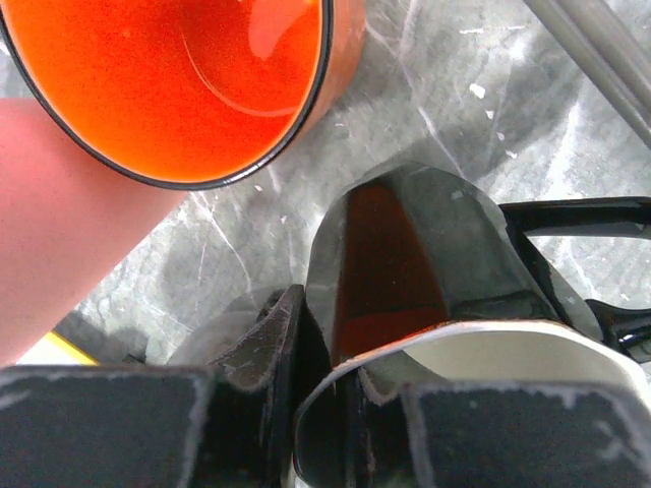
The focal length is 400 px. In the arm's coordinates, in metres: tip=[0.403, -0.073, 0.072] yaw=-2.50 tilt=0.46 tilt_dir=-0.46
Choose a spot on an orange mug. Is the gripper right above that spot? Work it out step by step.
Orange mug: pixel (184, 94)
Going straight down, the gripper lands at: (355, 230)
Error right in the picture ≈ -0.064 m
Error up in the picture ≈ 0.068 m
Picture right, in the arm's axes = (cos(yaw), sin(yaw)) = (cos(-2.50), sin(-2.50)) = (-0.801, -0.598)
Picture up, in the arm's axes = (-sin(yaw), cos(yaw)) = (0.598, -0.801)
Move = error right × picture right + error up × picture up = -0.064 × (-0.801, -0.598) + 0.068 × (0.598, -0.801) = (0.092, -0.016) m
Goal = tip + move = (0.403, -0.073) + (0.092, -0.016) = (0.495, -0.089) m
Distance to move = √(0.092² + (-0.016)²) = 0.093 m
Lined up (within 0.02 m)? 0.093 ≥ 0.02, so no
